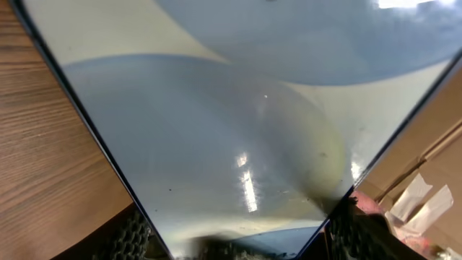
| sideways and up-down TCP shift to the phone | 1 cm to the right and 5 cm up. |
